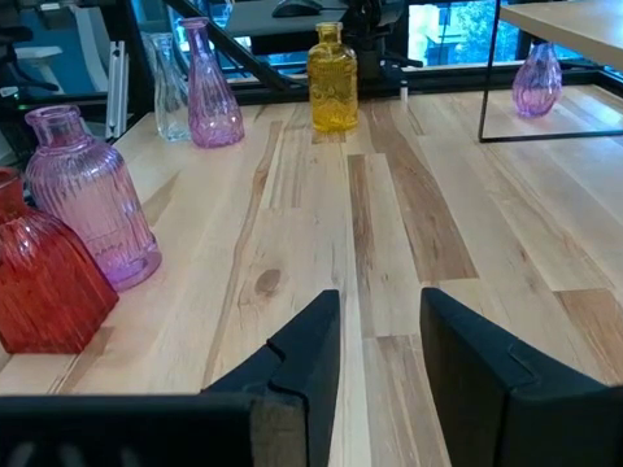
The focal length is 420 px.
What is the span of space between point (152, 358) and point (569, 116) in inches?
22.54

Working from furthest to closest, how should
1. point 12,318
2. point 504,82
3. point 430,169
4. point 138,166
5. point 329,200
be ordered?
point 504,82 > point 138,166 > point 430,169 > point 329,200 > point 12,318

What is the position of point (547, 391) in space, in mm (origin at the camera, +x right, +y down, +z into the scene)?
(33, 22, 56)

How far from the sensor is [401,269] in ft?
1.026

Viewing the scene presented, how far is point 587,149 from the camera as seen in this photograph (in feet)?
1.480

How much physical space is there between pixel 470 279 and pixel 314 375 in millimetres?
257

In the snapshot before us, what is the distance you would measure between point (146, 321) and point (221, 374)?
0.077m

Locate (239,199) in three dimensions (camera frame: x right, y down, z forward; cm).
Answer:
(-7.1, -3.4, 42.9)

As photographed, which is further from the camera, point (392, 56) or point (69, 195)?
point (392, 56)

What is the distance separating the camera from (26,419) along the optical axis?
0.037m

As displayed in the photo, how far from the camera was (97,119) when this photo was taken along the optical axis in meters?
0.723

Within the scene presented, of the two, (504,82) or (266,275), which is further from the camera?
(504,82)

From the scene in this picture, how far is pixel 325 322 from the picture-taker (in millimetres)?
84

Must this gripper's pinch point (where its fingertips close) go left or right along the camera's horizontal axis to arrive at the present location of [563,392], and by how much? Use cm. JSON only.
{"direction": "right", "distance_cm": 1.6}

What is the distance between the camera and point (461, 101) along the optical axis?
625 mm

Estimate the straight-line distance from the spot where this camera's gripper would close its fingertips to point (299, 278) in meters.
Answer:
0.210

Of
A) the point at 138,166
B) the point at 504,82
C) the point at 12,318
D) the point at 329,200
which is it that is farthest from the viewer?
the point at 504,82

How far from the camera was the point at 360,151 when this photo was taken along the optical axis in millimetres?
503

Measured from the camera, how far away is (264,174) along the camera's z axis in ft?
1.545

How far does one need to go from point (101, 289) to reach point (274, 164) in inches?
9.79

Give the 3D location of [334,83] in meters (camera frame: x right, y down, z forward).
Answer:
(0.029, -0.188, 0.530)

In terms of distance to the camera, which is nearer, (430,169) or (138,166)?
(430,169)

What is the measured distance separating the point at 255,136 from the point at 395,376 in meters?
0.413

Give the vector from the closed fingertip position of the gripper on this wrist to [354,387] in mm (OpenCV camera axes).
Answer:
(6, 66, 125)

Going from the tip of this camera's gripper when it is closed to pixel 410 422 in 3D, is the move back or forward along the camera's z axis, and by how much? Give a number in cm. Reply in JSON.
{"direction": "forward", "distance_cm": 10.3}

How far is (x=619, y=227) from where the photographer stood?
0.327m

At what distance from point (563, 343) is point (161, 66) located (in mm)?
541
